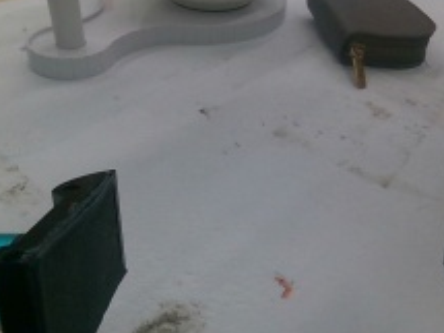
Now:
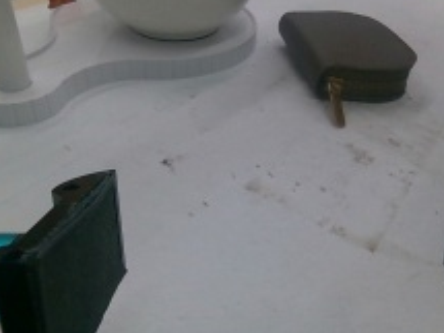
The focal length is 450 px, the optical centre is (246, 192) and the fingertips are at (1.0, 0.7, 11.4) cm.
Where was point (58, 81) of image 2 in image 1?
[108, 42]
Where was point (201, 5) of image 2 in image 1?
out of view
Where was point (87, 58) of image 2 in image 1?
[133, 24]
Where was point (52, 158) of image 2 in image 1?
[104, 105]
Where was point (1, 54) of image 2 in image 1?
[61, 17]
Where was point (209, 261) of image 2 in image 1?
[241, 189]
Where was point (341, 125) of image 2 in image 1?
[362, 86]
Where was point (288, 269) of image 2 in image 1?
[309, 198]
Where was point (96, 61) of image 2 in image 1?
[140, 26]
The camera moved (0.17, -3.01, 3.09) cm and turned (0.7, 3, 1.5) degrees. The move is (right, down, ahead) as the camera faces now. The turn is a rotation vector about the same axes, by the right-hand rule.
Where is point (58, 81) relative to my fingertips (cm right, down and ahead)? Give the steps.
Match in image 1: (108, 42)
Lens distortion: small
With the camera's turn undone = (108, 42) rotated by (-0.7, -3, -1.5) degrees = (78, 49)
Disparity in y = 49 - 81 = -32 px
Pixels from centre = 49 - 192 = -143 px
Depth = (focal length * move down - pixels from centre * move ahead) / disparity = (450 * (-3.01) - (-143) * 3.09) / (-32) = (-1354.5 - (-441.87)) / (-32) = -912.63 / (-32) = 28.5 cm
Right of the camera = (x - centre x) * depth / focal length = (58 - 246) * 28.5 / 450 = -11.9 cm
Down from the camera = (y - centre y) * depth / focal length = (81 - 192) * 28.5 / 450 = -7.0 cm
From the fingertips = (right, down, depth) - fingertips = (-11.9, -7.0, 28.5) - (1.0, 0.7, 11.4) = (-12.9, -7.7, 17.1) cm
Would closing now pinch that exact spot? no
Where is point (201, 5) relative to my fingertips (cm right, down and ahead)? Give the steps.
Match in image 1: out of view, so can't triangulate
Depth ~ 31.1 cm
Right of the camera = (x - centre x) * depth / focal length = (201 - 246) * 31.1 / 450 = -3.1 cm
Down from the camera = (y - centre y) * depth / focal length = (5 - 192) * 31.1 / 450 = -12.9 cm
From the fingertips = (right, down, depth) - fingertips = (-3.1, -12.9, 31.1) - (1.0, 0.7, 11.4) = (-4.1, -13.6, 19.7) cm
Would closing now pinch that exact spot? no
